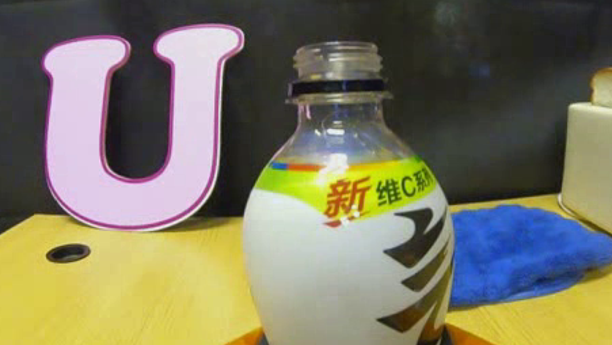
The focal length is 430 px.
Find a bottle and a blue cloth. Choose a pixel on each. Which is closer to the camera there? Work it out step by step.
Bottle: pixel (350, 237), depth ≈ 9.4 cm
Blue cloth: pixel (525, 250), depth ≈ 34.7 cm
Comparison: 9.4 < 34.7
Answer: bottle
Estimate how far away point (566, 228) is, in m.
0.358
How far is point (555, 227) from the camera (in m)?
0.364
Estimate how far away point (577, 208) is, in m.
0.501
